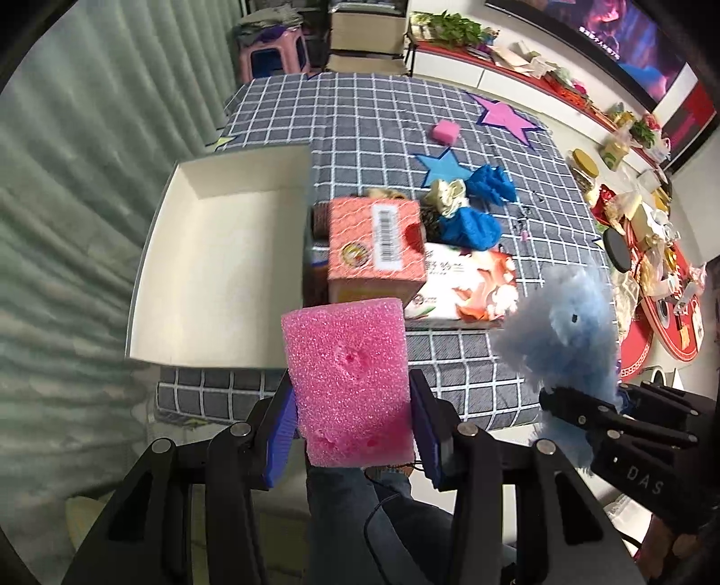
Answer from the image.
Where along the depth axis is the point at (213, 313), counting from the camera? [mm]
350

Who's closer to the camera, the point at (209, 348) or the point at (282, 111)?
point at (209, 348)

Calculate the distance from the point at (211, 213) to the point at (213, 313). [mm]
175

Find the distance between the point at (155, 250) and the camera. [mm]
270

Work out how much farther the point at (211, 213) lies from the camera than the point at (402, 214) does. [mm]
156

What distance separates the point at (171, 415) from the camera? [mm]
306

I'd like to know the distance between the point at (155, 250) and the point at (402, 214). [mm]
290

